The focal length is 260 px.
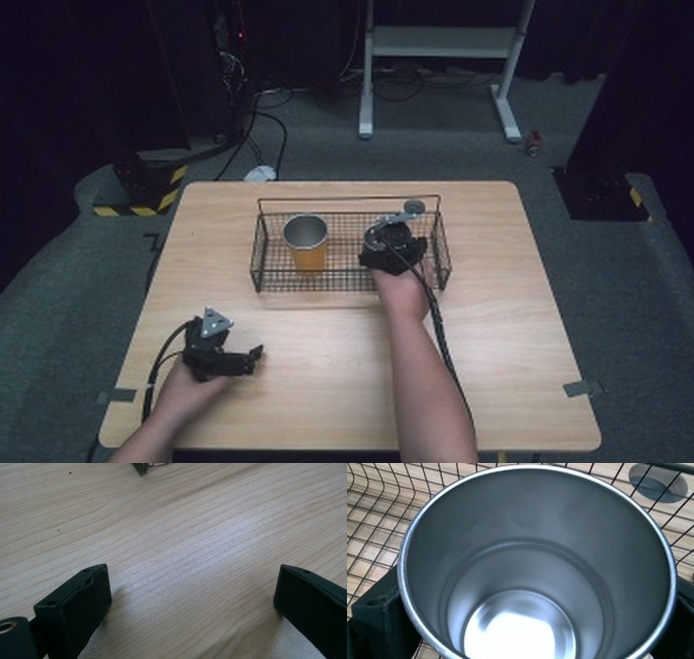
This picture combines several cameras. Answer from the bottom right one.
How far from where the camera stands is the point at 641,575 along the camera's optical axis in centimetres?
8.2

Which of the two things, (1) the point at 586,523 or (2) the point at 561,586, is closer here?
(1) the point at 586,523

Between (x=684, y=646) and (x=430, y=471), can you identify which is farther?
(x=430, y=471)

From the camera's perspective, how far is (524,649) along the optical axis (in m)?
0.112

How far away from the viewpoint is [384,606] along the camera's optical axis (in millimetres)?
62

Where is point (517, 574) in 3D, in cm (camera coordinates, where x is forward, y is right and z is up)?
(12.0, -0.1, -0.6)

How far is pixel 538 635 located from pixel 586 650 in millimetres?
23

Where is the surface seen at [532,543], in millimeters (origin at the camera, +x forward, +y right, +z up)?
(108, 5, 7)

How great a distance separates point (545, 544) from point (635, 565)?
36 mm

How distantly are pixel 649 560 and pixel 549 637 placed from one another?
57mm

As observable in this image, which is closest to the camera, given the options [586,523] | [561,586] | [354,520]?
[586,523]

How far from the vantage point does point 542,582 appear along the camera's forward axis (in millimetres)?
121

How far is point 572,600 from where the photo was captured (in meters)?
0.115

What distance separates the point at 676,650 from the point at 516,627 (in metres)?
0.065

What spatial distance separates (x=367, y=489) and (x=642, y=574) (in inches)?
7.98

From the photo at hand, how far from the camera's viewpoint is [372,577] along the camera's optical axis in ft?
0.522

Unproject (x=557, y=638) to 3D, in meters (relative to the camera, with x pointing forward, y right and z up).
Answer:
(0.116, 0.016, -0.035)

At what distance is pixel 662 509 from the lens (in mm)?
212

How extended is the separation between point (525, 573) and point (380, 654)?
0.228ft

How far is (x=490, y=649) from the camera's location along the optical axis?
0.111 m

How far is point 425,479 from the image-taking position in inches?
7.30

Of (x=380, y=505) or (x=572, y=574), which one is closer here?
(x=572, y=574)

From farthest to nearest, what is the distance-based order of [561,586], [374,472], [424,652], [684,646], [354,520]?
[374,472], [354,520], [424,652], [561,586], [684,646]
